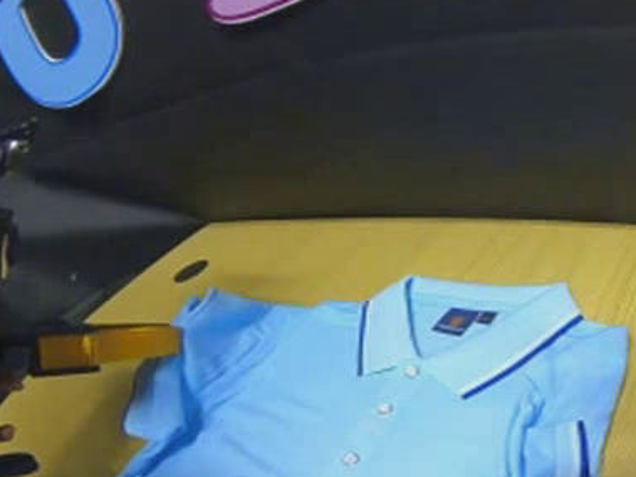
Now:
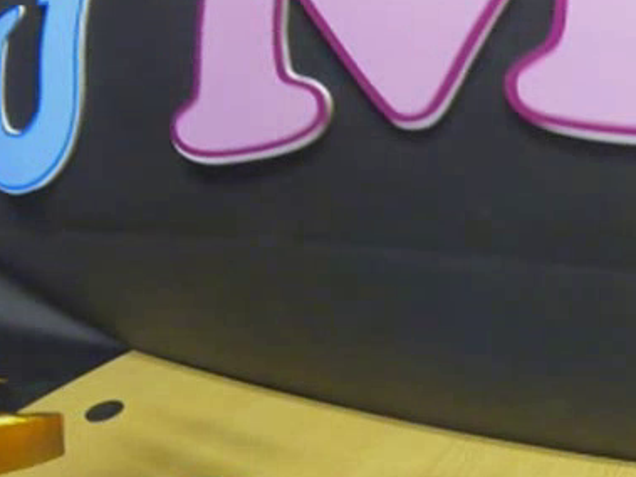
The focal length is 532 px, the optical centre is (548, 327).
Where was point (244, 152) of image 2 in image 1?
[270, 6]
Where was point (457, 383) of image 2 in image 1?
[488, 172]
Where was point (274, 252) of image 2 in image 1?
[313, 88]
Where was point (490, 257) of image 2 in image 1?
[485, 49]
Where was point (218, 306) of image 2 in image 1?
[277, 151]
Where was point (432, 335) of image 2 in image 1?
[456, 129]
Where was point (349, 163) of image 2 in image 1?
out of view
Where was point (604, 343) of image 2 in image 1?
[599, 109]
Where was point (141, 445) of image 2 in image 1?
[227, 291]
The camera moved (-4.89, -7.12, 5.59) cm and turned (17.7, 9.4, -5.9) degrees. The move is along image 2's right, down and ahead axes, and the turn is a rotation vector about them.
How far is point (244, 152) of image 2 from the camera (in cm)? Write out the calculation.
Match in image 1: (270, 6)
Lens distortion: too large to triangulate
Depth ≈ 27.9 cm
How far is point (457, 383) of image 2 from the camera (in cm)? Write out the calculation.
Match in image 1: (488, 172)
Lens distortion: too large to triangulate
Depth ≈ 41.2 cm
